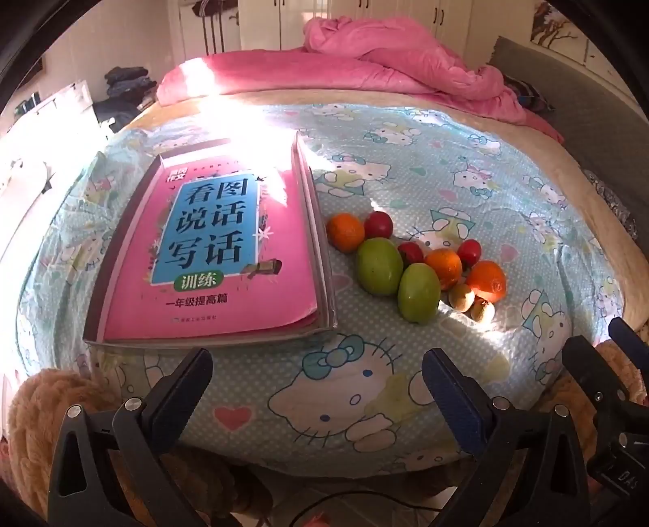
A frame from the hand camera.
Q: How wide must the gripper open to fit around the green fruit @ (379,264)? [cm]
A: 4.1cm
Q: For this image, determine the depth of the orange @ (445,262). [cm]
A: 21.1cm
Q: Length of the straight line joining the orange @ (445,262) and the pink book @ (217,255)? [cm]
A: 21.5cm
Q: What's nearer the camera in this picture, the pink quilt @ (341,63) or the pink book @ (217,255)?
A: the pink book
